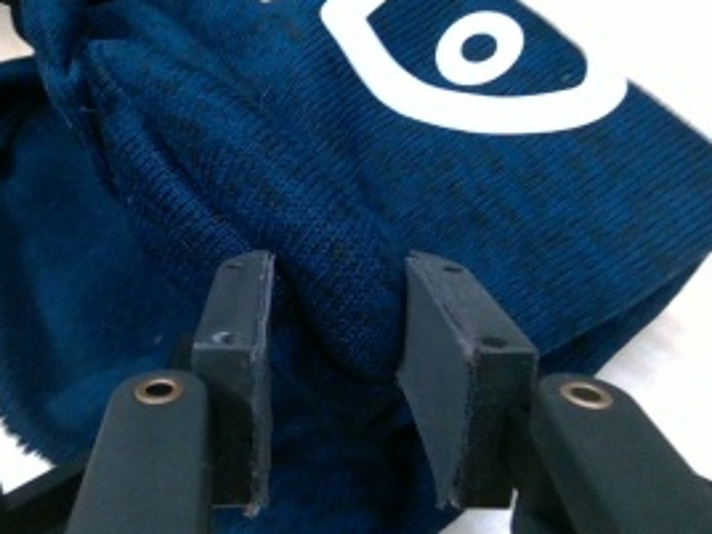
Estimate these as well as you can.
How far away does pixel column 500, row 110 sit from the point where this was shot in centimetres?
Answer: About 15.1 cm
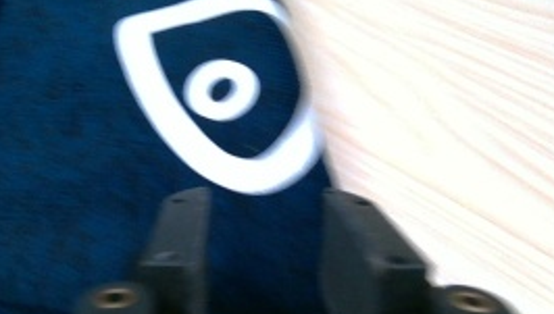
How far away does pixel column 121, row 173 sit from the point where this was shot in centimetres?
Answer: About 14.7 cm
